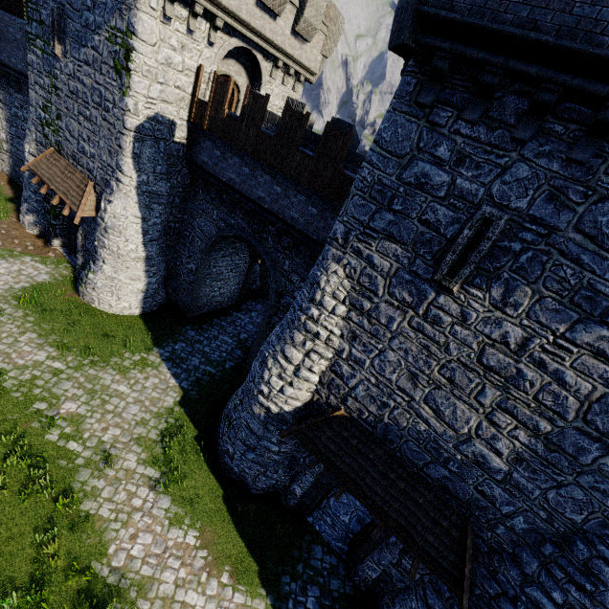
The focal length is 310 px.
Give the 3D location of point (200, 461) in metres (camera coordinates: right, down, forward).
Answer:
(-3.99, 6.02, 11.79)

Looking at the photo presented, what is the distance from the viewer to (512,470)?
7.18m

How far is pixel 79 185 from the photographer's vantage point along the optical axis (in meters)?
14.8

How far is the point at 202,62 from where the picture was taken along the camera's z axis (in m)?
13.0

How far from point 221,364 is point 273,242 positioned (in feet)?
23.5

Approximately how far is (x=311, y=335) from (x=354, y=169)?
343 inches

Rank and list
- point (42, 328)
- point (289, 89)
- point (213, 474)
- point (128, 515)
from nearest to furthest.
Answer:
point (128, 515)
point (213, 474)
point (42, 328)
point (289, 89)

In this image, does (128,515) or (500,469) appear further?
(128,515)

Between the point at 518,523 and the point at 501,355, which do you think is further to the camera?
the point at 518,523

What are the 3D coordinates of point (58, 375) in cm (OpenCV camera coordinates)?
(-993, 289, 1237)

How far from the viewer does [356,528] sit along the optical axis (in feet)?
39.4

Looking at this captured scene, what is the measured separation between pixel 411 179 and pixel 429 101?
1508mm

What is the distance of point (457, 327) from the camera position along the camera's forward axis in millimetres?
7145

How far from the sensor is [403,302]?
7.71 metres

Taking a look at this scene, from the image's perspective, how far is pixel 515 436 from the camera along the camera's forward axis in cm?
698

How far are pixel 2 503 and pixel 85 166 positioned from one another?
13.9 meters

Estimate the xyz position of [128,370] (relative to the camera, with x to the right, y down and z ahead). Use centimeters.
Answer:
(-793, 296, 1382)

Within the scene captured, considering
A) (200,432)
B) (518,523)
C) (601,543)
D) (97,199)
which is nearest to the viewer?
(601,543)

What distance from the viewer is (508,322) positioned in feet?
21.5

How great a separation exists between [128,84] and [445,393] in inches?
604

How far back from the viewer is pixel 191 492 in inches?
425

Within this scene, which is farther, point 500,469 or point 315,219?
point 315,219

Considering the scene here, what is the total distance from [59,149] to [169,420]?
15093 millimetres
